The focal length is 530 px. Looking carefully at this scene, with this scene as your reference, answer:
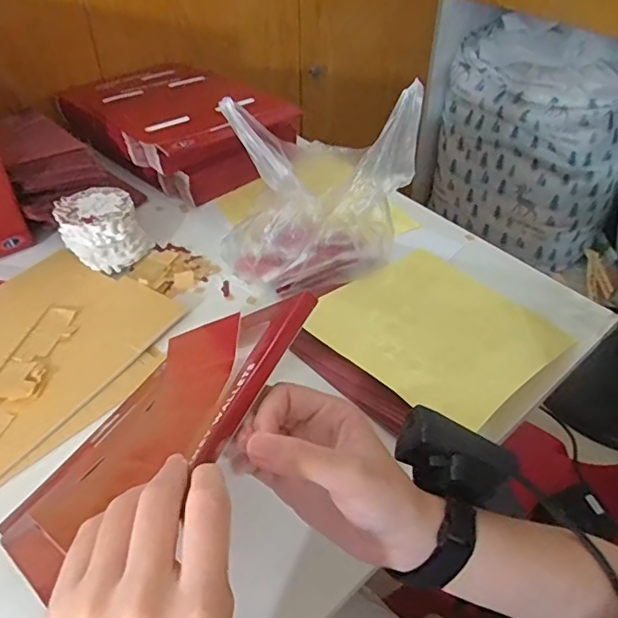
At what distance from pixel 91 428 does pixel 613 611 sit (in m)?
0.412

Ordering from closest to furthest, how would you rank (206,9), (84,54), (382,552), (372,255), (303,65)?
(382,552) → (372,255) → (84,54) → (206,9) → (303,65)

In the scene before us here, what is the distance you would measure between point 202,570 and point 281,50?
1.030 m

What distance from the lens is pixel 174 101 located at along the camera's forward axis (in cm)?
75.2

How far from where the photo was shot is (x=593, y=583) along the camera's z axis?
0.324 m

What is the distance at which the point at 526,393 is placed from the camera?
496 mm

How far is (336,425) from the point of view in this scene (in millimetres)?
289

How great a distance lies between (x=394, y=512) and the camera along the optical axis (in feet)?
0.869

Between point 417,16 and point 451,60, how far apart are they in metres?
0.167

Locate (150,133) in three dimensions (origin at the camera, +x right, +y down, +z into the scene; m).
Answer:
(-0.189, -0.212, 0.654)

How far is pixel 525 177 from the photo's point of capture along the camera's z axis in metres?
1.342

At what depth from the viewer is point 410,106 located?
48.6 centimetres

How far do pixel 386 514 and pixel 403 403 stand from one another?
0.195 m

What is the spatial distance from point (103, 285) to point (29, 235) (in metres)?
0.124

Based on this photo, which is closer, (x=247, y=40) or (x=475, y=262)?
(x=475, y=262)

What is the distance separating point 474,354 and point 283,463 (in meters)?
0.315

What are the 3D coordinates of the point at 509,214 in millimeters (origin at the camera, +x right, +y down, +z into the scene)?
(547, -255, 1408)

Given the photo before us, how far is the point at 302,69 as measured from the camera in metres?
1.086

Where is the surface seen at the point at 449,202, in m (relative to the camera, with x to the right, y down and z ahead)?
(0.413, -0.308, 1.521)

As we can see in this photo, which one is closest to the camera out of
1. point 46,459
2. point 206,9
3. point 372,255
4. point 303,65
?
point 46,459

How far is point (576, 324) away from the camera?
0.567 metres

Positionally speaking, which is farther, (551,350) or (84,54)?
(84,54)
